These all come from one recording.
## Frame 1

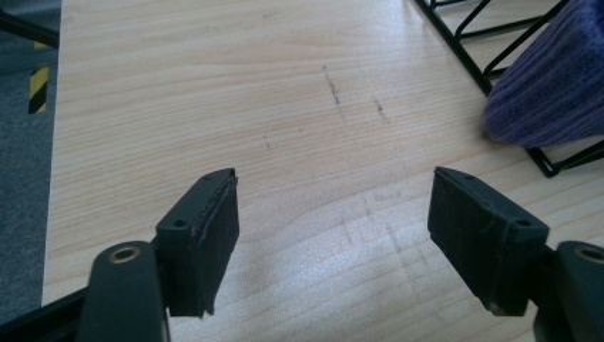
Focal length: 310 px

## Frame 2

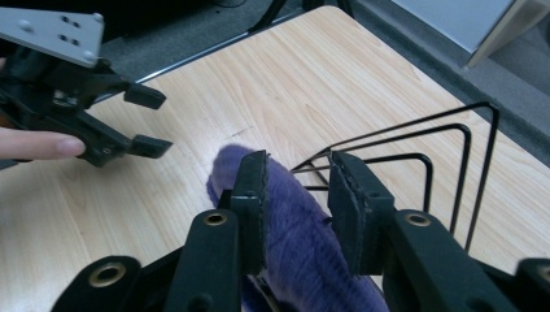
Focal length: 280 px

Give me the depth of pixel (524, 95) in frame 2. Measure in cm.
118.0

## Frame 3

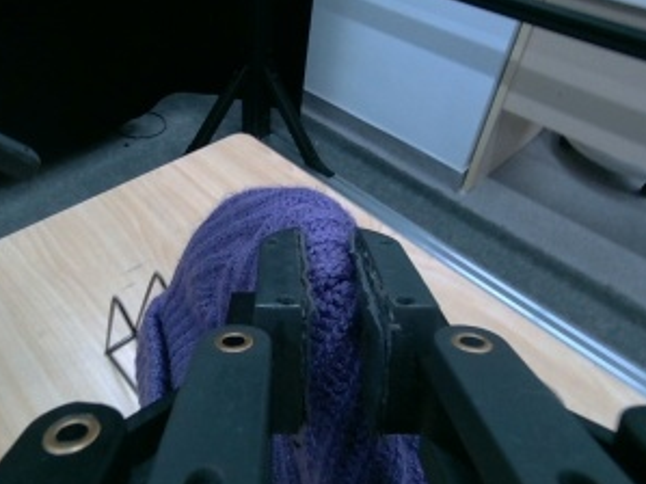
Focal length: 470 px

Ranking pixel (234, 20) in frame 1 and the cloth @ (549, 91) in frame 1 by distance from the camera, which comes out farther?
pixel (234, 20) in frame 1

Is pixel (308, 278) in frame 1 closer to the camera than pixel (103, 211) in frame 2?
Yep

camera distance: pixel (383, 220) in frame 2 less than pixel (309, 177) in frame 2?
Yep

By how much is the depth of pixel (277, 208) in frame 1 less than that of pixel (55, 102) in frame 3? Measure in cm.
123.2

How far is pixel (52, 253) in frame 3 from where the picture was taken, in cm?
53.5

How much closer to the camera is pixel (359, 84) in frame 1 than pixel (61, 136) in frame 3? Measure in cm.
128.2

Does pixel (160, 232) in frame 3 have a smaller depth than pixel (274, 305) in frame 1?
Nope

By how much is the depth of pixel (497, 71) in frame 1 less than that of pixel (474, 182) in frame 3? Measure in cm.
147.0

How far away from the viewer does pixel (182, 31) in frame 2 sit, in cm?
135.9

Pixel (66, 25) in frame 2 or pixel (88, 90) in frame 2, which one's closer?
pixel (66, 25) in frame 2

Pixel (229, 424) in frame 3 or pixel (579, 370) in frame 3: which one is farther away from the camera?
pixel (579, 370) in frame 3

